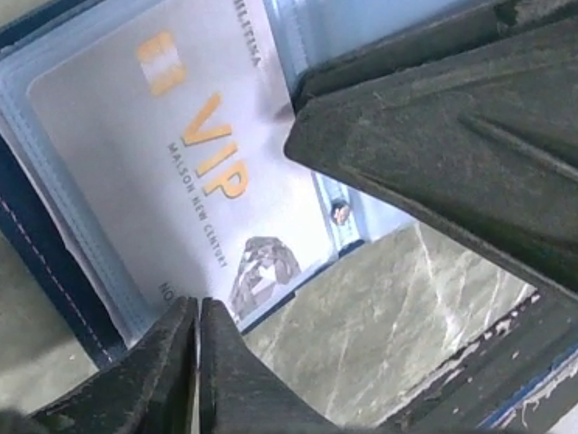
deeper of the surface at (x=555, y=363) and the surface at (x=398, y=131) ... surface at (x=555, y=363)
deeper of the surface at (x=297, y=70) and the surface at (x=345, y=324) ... surface at (x=345, y=324)
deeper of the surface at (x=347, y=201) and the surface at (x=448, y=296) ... surface at (x=448, y=296)
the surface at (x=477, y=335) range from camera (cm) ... 26.8
